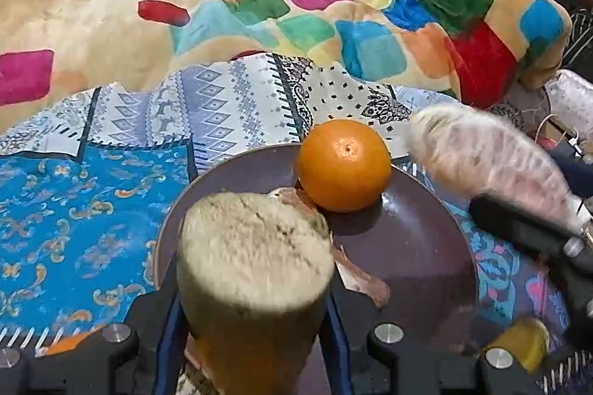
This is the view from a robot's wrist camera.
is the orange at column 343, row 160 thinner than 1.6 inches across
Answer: No.
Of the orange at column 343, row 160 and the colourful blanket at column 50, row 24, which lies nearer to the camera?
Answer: orange
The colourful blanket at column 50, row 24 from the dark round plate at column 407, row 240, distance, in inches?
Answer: 21.2
